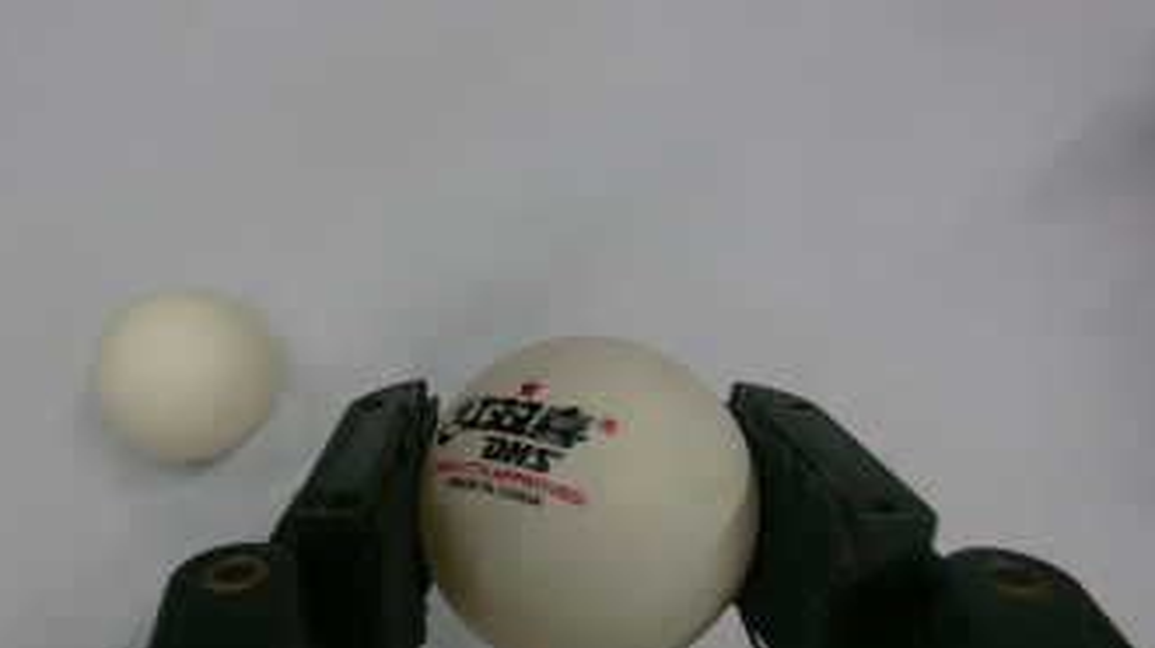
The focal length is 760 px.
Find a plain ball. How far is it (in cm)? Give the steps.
Pixel: (187, 373)
Edges: (128, 304), (240, 444)
Size in pixels = √((240 - 128)² + (444 - 304)²) = 179 px
Actual size ≈ 3.9 cm
Depth = focal length × actual size / size in pixels = 760 × 3.9 / 179 = 16.6 cm
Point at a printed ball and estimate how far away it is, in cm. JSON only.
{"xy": [589, 509], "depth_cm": 7.0}
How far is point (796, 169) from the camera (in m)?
0.231
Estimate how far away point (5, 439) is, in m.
0.193
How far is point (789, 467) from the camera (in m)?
0.074
